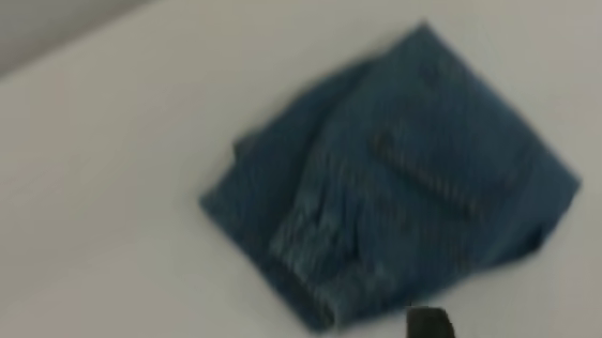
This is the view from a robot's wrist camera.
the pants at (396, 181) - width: 26.3 centimetres.
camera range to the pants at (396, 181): 55.2 centimetres.
